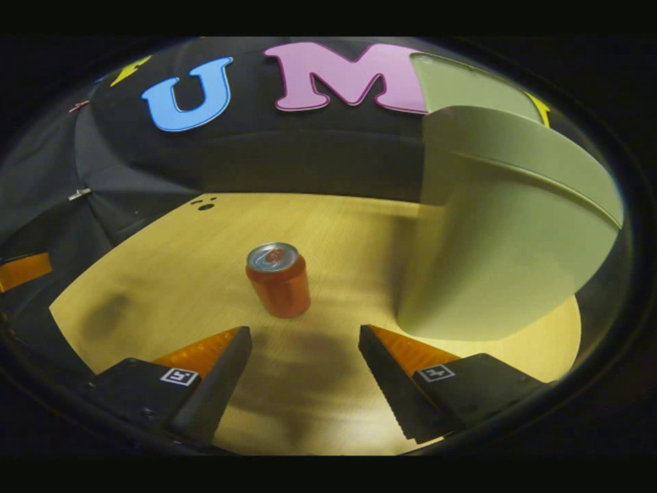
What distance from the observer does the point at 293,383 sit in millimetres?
188

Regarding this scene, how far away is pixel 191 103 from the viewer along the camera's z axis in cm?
36.6

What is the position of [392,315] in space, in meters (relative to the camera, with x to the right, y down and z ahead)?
(0.089, 0.104, 0.271)

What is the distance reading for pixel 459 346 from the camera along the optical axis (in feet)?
0.702

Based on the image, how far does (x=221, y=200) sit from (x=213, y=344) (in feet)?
2.501

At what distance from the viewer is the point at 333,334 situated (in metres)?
0.249

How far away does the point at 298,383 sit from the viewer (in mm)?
188

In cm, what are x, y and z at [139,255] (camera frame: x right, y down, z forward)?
(-47.9, 2.1, 39.6)

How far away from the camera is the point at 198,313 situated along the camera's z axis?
0.894 feet

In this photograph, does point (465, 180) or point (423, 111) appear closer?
point (465, 180)

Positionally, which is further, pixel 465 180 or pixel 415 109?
pixel 415 109

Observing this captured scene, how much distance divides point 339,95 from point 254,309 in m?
0.514

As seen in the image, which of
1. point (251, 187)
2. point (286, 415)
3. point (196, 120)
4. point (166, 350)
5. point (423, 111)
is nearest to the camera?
point (286, 415)

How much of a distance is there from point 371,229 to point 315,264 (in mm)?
178

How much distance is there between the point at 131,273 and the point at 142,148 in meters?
0.461

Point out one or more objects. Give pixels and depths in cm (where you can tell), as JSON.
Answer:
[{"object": "can", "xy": [278, 279], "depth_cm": 21.2}, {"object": "bin", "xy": [499, 240]}]

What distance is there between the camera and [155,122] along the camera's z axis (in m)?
0.371

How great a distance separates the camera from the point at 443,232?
0.490 feet
